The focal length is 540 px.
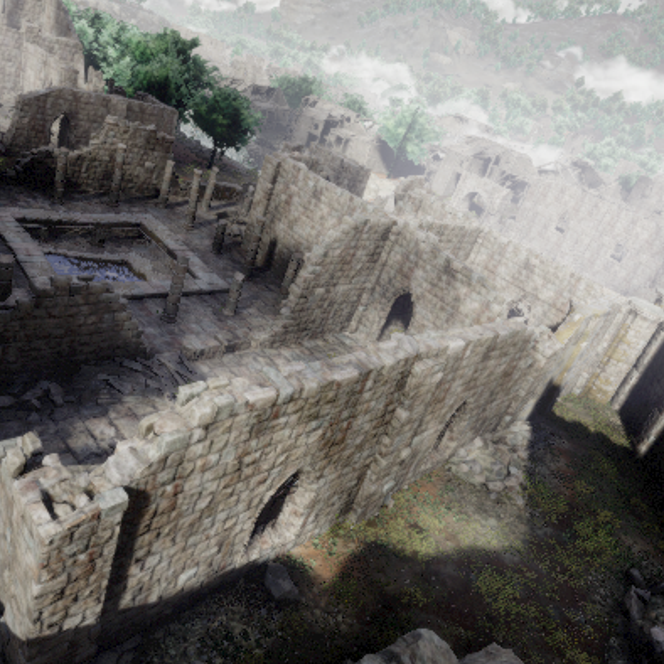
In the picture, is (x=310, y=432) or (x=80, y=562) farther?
(x=310, y=432)

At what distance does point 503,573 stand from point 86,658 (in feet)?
40.4

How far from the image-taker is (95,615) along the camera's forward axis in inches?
417

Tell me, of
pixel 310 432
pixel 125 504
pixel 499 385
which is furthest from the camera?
pixel 499 385

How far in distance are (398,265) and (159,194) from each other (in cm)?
2156

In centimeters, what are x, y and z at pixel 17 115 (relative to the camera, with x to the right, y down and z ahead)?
(-2435, -1689, 4195)

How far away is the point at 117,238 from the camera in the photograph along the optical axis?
32.1 m

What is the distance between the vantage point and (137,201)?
123ft

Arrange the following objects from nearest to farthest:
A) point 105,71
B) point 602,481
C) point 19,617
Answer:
1. point 19,617
2. point 602,481
3. point 105,71

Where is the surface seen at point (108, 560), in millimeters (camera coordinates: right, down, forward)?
(-3963, 4048, 9869)

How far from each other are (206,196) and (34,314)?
2450 centimetres

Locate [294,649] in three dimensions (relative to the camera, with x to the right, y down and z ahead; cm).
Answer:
(-92, 785, 1369)

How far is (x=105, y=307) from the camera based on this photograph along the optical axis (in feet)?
62.4

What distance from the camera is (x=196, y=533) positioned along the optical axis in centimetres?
1212

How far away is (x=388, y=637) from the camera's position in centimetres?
1436

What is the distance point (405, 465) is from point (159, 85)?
54470 millimetres

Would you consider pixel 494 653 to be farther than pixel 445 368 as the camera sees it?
No

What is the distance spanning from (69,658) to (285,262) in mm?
25506

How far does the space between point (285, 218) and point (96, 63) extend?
48427 millimetres

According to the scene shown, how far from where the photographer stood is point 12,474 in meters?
10.3

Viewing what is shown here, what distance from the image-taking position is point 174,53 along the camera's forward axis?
65.3 m

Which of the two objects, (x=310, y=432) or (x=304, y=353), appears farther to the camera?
(x=304, y=353)

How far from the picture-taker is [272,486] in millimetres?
13366
